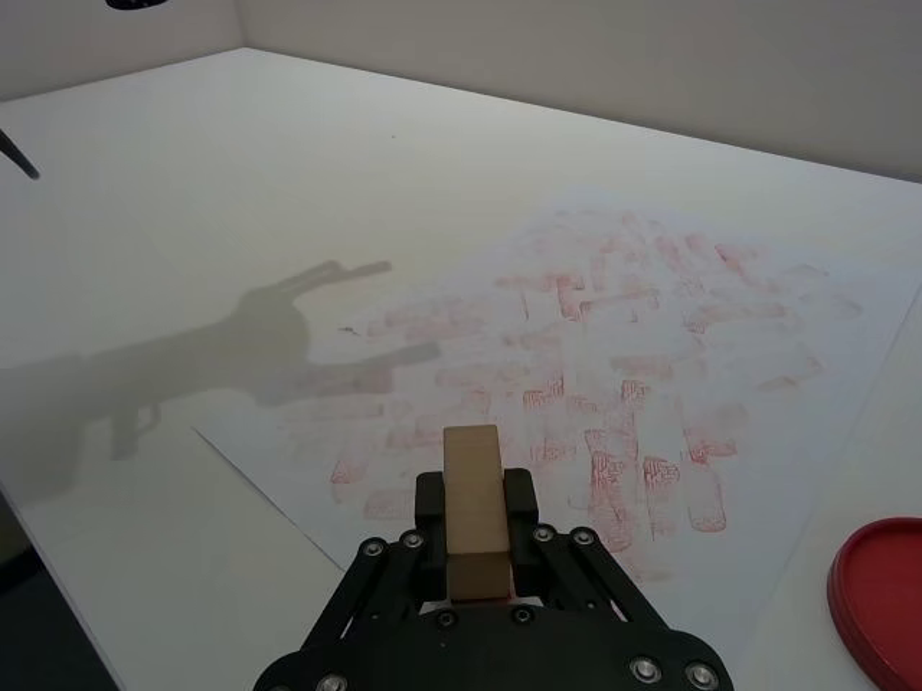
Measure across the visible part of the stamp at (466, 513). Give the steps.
Actual size ≈ 1.7 cm
Endpoints: (443, 515), (505, 512)
Size in pixels = √((505 - 443)² + (515 - 512)²) = 62 px
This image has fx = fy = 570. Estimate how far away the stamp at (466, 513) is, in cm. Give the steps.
Distance = focal length × actual size / size in pixels = 570 × 1.7 / 62 = 15.6 cm
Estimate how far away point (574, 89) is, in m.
0.520
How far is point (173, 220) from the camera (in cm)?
37.9
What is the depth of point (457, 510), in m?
0.156
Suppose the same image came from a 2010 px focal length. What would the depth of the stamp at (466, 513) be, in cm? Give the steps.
Distance = focal length × actual size / size in pixels = 2010 × 1.7 / 62 = 55.1 cm
